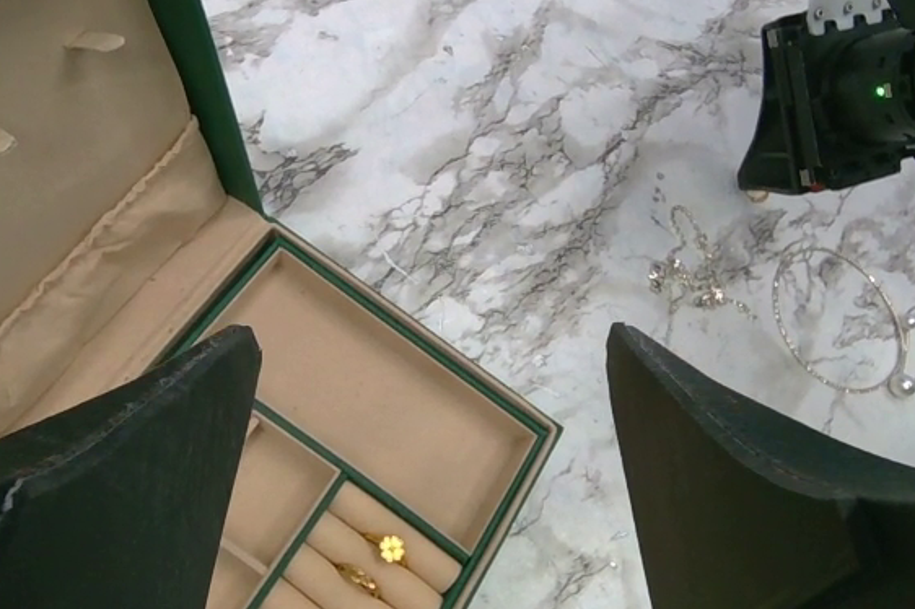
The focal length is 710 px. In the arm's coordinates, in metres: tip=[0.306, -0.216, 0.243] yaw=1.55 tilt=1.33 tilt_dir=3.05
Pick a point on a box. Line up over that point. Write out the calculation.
Box: pixel (23, 235)
Spot straight below the gripper: (332, 465)
Gap right in the picture: about -0.113 m
Gap up in the picture: about 0.057 m
Picture right, in the arm's axes = (cos(yaw), sin(yaw)) = (cos(1.55), sin(1.55)) = (0.021, 1.000)
Picture up, in the arm's axes = (-sin(yaw), cos(yaw)) = (-1.000, 0.021)
Move = gap right * picture right + gap up * picture up = -0.113 * (0.021, 1.000) + 0.057 * (-1.000, 0.021) = (-0.059, -0.112) m
New position = tip + move = (0.306, -0.216) + (-0.059, -0.112) = (0.247, -0.328) m
Distance to move = sqrt((-0.059)^2 + (-0.112)^2) = 0.127 m
Lined up before moving (within 0.02 m)? 0.127 >= 0.02, so no
